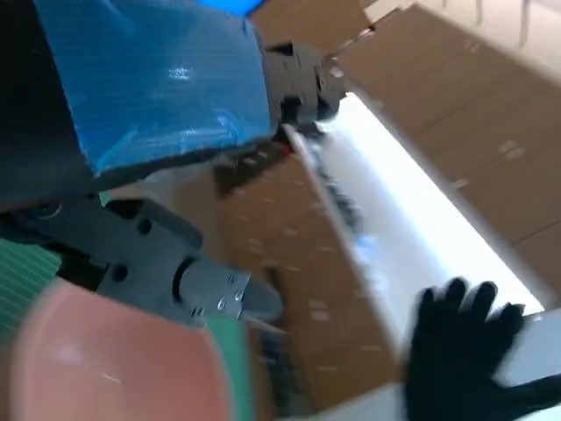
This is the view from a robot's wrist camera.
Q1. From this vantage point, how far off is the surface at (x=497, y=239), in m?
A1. 1.829 m

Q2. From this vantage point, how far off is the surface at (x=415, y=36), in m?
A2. 2.917 m

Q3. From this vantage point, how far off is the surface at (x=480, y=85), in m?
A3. 2.342 m

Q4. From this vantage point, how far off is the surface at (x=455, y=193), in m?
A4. 2.058 m

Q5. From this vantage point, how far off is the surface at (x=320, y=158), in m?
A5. 2.979 m

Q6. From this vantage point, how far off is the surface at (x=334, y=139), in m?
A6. 3.018 m

